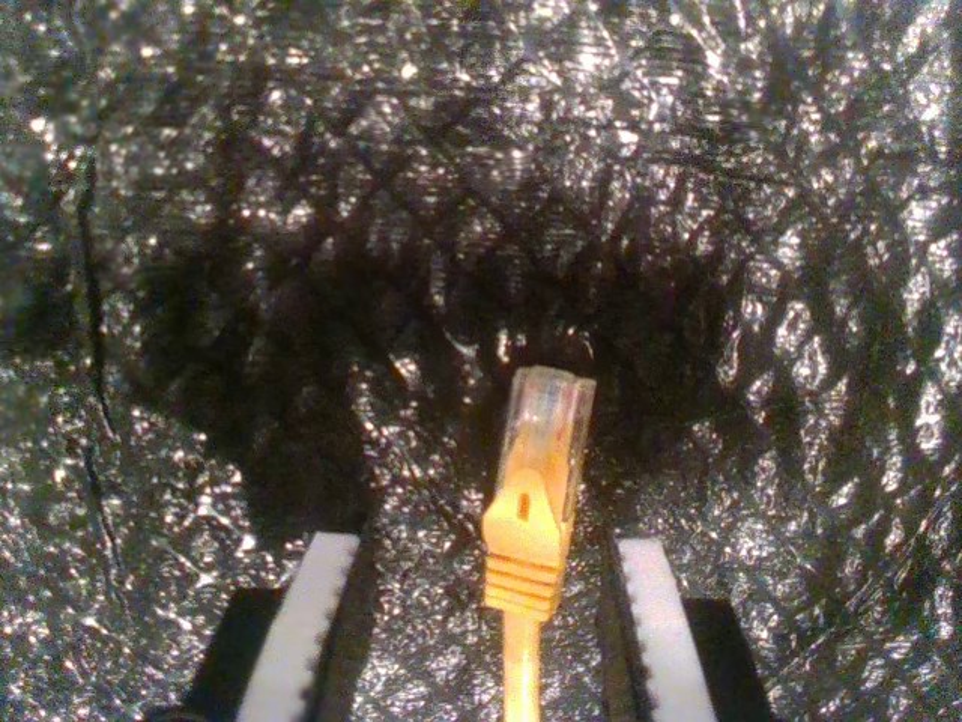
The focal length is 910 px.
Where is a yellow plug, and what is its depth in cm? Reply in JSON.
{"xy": [529, 518], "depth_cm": 13.2}
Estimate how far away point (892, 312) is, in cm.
14.4
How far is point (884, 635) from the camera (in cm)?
17.2
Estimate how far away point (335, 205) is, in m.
0.126
